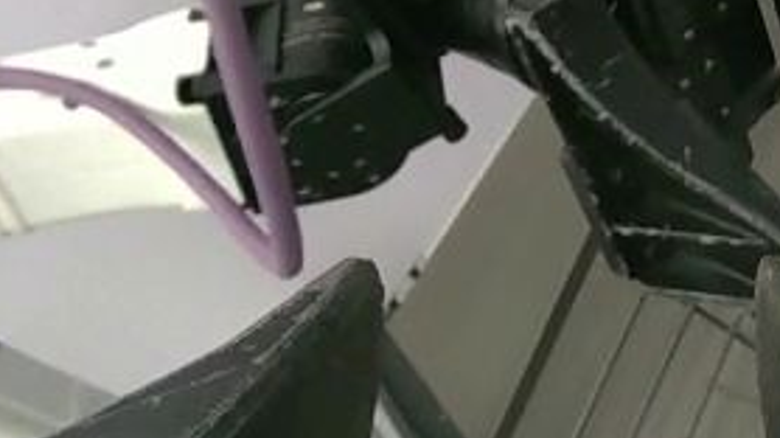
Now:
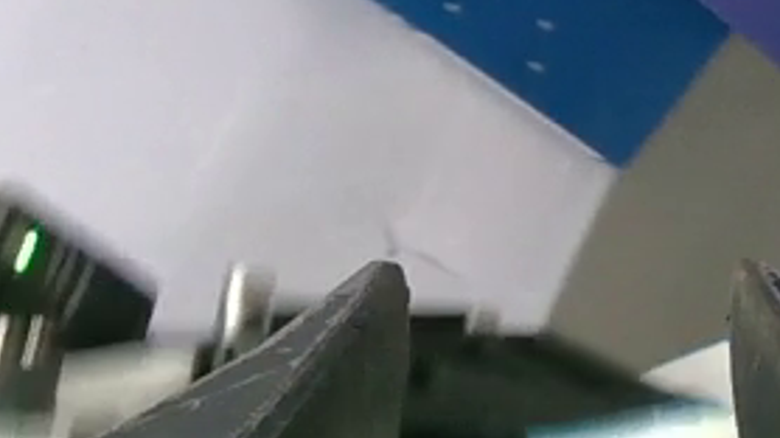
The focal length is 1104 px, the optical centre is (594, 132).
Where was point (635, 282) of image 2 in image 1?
hidden
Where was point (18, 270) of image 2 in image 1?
moved
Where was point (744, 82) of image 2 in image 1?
out of view
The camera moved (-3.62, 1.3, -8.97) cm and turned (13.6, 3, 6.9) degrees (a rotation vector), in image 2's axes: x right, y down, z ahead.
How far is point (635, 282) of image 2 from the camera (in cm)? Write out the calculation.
Same point in image 1: hidden, so can't triangulate
Depth: about 84.0 cm
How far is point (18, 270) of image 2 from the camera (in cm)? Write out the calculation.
Same point in image 1: it moved, so can't triangulate
Depth: about 28.7 cm
